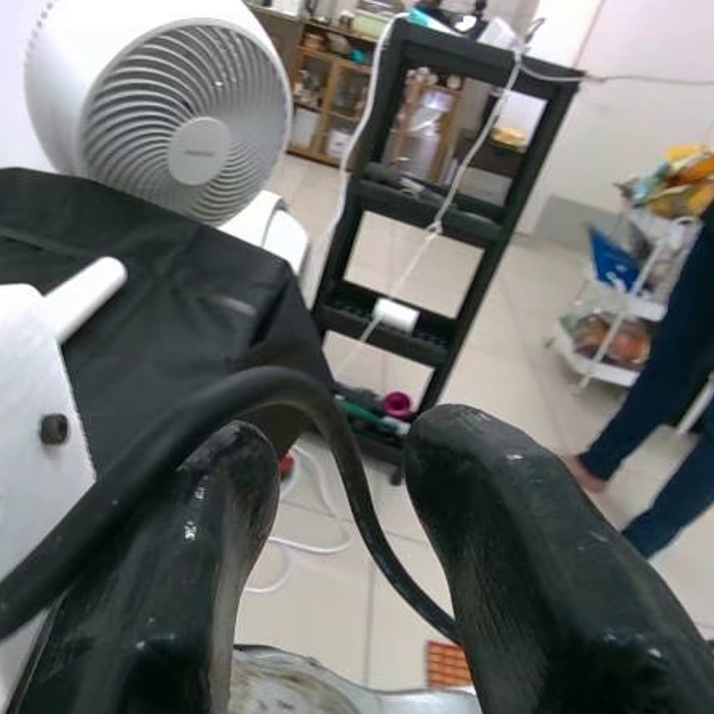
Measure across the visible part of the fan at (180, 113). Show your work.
Actual span ≈ 28.3 cm
Endpoints: (29, 113), (293, 113)
Span in the image = 293 - 29 = 264 px
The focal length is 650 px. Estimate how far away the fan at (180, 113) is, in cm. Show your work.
Depth = focal length * actual span / span in the image = 650 * 28.3 / 264 = 69.7 cm
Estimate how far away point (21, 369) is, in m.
0.08
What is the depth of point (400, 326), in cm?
140.2
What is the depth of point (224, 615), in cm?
6.9
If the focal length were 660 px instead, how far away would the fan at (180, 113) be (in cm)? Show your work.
Depth = focal length * actual span / span in the image = 660 * 28.3 / 264 = 70.8 cm
